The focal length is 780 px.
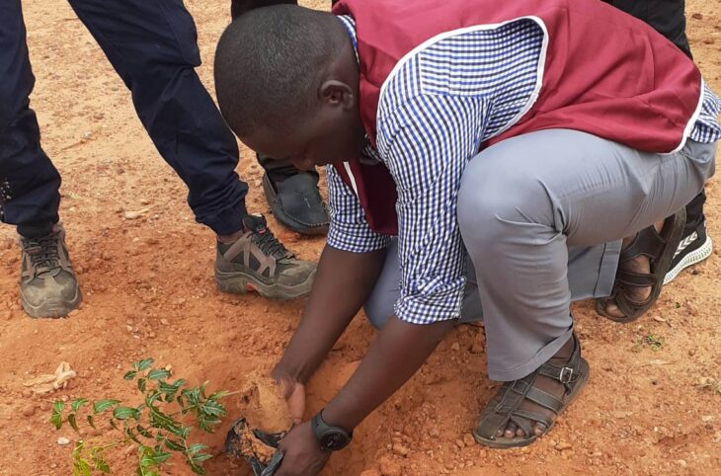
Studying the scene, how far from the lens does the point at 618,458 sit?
82.7 inches

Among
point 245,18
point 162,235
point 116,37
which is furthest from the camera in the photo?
point 162,235

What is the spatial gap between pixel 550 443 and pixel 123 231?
1.95 meters

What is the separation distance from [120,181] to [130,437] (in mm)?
1775

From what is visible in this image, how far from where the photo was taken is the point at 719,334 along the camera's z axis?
2.48m

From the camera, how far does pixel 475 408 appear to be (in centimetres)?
231

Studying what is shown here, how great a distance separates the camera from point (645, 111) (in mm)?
1893

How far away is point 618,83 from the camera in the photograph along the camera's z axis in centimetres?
189

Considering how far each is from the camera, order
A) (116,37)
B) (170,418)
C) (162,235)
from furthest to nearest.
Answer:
1. (162,235)
2. (116,37)
3. (170,418)

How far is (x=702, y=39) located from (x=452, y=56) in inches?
135

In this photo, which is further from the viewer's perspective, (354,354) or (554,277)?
(354,354)

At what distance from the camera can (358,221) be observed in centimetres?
226

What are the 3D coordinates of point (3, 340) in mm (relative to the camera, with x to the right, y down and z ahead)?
(-1189, 341, 2590)

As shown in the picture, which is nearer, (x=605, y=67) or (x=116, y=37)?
(x=605, y=67)

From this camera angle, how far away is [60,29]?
218 inches

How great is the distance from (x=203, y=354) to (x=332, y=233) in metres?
0.64

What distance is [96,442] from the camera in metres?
2.24

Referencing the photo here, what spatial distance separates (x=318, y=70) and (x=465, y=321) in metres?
1.11

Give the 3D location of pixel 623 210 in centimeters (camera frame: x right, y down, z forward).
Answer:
(67, -7, 197)

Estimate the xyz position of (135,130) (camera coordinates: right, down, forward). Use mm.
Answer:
(-1191, -568, 4121)

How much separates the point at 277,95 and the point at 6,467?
53.3 inches

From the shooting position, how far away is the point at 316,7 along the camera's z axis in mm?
5629

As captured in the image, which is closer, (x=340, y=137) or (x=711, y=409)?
(x=340, y=137)
